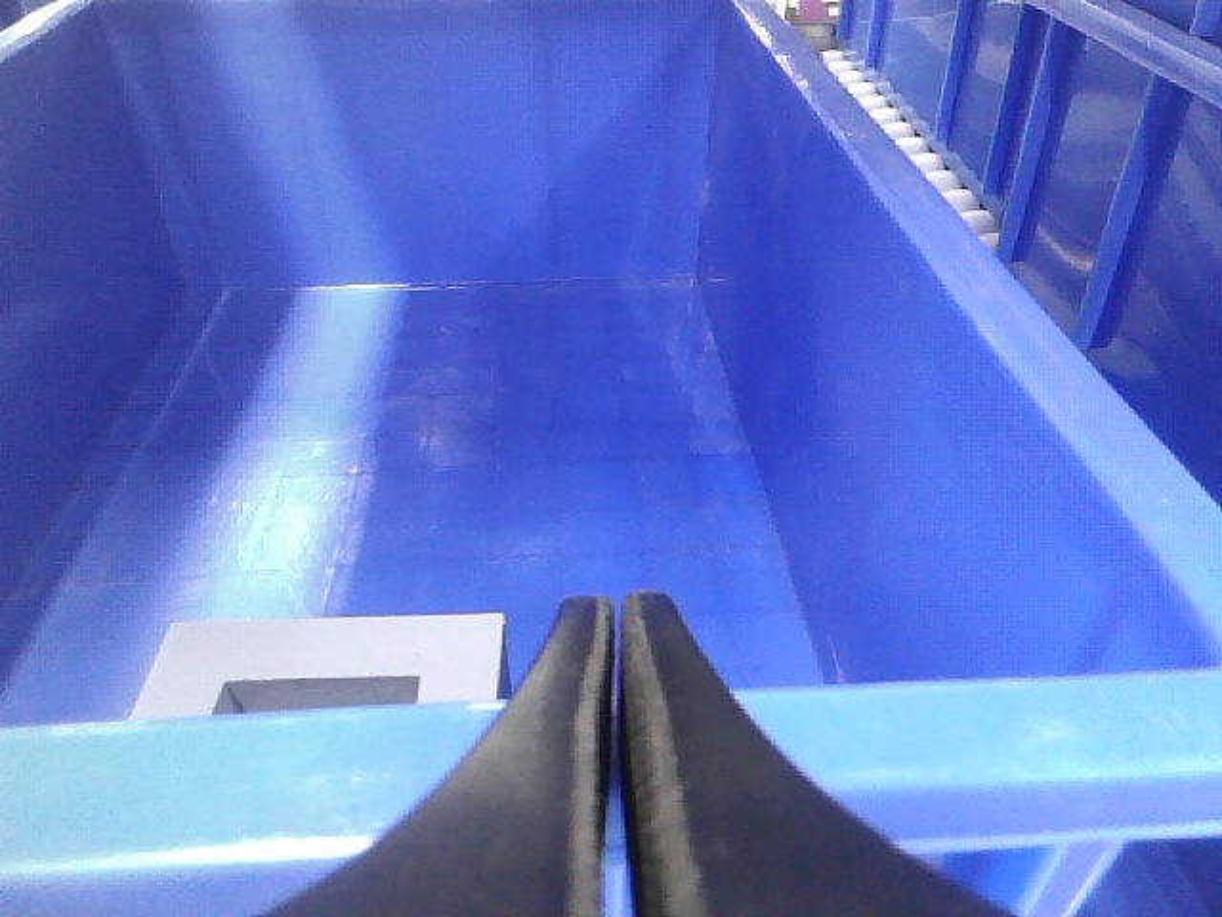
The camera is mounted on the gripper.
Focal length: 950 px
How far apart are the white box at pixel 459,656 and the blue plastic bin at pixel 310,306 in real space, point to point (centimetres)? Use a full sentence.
Measured in 3D, the distance from the white box at pixel 459,656 to the blue plastic bin at pixel 310,306 is 36.0cm.
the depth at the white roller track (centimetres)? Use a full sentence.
The white roller track has a depth from the camera of 92.3cm.
